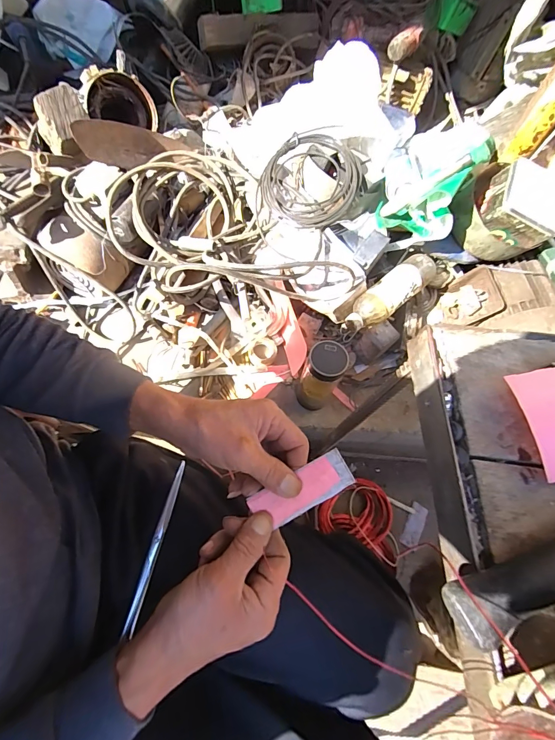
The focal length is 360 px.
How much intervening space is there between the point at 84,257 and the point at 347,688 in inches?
28.79

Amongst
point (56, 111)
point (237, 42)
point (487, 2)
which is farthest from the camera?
point (487, 2)

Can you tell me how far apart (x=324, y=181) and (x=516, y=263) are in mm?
428

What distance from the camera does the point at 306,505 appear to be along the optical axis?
0.334 m

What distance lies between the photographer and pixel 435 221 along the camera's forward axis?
665 millimetres

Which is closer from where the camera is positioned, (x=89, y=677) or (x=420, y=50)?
(x=89, y=677)

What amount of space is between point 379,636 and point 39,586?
31.0 cm

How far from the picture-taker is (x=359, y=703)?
1.243ft

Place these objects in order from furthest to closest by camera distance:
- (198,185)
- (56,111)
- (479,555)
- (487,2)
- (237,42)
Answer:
(487,2), (237,42), (198,185), (56,111), (479,555)

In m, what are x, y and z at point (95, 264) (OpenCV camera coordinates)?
(-0.356, -0.209, 0.666)

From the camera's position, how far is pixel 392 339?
703 mm

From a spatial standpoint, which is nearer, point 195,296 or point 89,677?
point 89,677

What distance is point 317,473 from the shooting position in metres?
0.337

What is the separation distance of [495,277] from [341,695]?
0.725 meters

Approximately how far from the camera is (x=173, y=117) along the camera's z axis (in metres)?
0.859

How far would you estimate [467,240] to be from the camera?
701 millimetres

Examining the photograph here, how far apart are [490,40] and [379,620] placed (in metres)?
1.607

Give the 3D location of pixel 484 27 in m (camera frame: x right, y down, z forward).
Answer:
(0.666, -1.112, 1.112)

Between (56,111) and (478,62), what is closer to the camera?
(56,111)

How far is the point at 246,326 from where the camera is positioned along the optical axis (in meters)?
0.742

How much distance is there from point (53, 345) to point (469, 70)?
1.597m

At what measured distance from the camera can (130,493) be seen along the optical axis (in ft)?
1.315

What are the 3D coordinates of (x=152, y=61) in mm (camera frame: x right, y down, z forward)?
(-376, -924, 972)
